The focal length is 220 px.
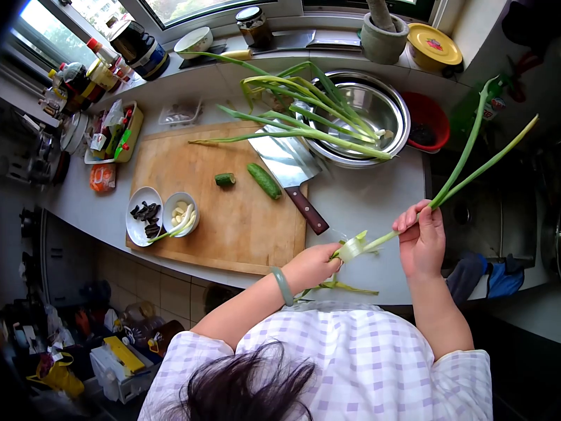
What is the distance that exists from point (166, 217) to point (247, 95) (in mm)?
379

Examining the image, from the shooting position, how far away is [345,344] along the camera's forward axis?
227 mm

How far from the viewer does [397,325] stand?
0.242 meters

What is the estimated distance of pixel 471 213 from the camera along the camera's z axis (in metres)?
0.599

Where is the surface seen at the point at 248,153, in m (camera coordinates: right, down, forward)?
(-0.081, -0.144, 0.531)

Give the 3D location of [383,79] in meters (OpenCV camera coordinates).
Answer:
(0.260, -0.336, 0.432)

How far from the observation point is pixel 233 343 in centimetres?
28.8

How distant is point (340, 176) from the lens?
51.3 centimetres

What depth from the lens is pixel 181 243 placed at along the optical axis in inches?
21.27

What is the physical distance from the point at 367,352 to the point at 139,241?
0.630m

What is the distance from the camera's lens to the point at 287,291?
330 millimetres

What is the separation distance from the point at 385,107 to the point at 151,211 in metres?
0.688

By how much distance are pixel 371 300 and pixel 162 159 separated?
71.4cm

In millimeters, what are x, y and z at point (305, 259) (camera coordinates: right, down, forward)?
(40, 81, 349)

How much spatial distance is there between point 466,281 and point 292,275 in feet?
1.547

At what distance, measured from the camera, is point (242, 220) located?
0.516 metres

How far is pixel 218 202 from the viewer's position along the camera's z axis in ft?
1.766

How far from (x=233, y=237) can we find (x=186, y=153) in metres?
0.288
